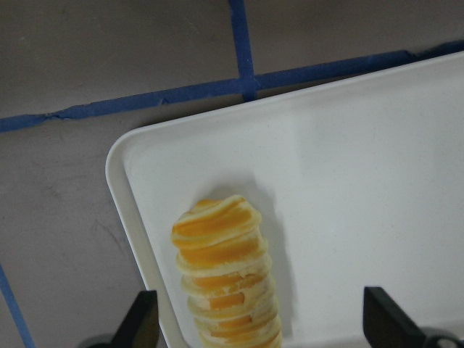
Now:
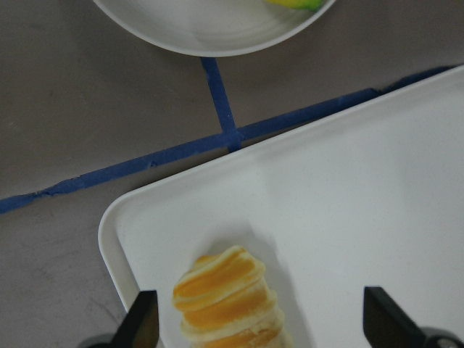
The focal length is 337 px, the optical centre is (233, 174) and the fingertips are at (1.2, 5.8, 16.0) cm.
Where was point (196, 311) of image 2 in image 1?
[191, 250]
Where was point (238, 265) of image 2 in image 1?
[236, 214]
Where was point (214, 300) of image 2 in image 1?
[209, 243]
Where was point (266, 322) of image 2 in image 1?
[254, 268]
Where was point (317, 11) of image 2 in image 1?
out of view
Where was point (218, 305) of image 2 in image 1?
[212, 248]
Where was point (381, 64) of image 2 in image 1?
[423, 24]
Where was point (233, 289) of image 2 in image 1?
[228, 236]
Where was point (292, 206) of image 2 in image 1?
[298, 162]
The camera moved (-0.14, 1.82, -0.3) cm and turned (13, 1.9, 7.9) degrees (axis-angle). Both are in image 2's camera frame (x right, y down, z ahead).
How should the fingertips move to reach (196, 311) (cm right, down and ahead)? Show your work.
Same point in image 1: (191, 250)
Lens distortion: small
Corrected for the turn = (191, 250) rotated by (-13, -1.9, -7.9) degrees = (193, 343)
Disparity in y = 343 - 311 = 32 px
Pixels from centre = 343 - 174 = 169 px
Depth = (focal length · move down - pixels from centre · move ahead) / disparity = (337 · 1.82 - 169 · (-0.3)) / 32 = (613.34 - (-50.7)) / 32 = 664.04 / 32 = 20.8 cm
Right of the camera = (x - centre x) · depth / focal length = (196 - 233) · 20.8 / 337 = -2.3 cm
Down from the camera = (y - centre y) · depth / focal length = (311 - 174) · 20.8 / 337 = 8.5 cm
From the fingertips = (right, down, depth) - fingertips = (-2.3, 8.5, 20.8) - (1.2, 5.8, 16.0) = (-3.5, 2.7, 4.8) cm
Is that point where the fingertips would close? no
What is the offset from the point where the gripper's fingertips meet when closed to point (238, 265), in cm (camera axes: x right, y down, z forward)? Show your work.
Same point in image 1: (236, 214)
Lens distortion: small
Corrected for the turn = (236, 214) rotated by (-13, -1.9, -7.9) degrees = (236, 295)
Disparity in y = 295 - 265 = 30 px
Pixels from centre = 295 - 174 = 121 px
Depth = (focal length · move down - pixels from centre · move ahead) / disparity = (337 · 1.82 - 121 · (-0.3)) / 30 = (613.34 - (-36.3)) / 30 = 649.64 / 30 = 21.7 cm
Right of the camera = (x - centre x) · depth / focal length = (238 - 233) · 21.7 / 337 = 0.3 cm
Down from the camera = (y - centre y) · depth / focal length = (265 - 174) · 21.7 / 337 = 5.9 cm
From the fingertips = (right, down, depth) - fingertips = (0.3, 5.9, 21.7) - (1.2, 5.8, 16.0) = (-0.9, 0.1, 5.7) cm
Is that point where the fingertips would close? no
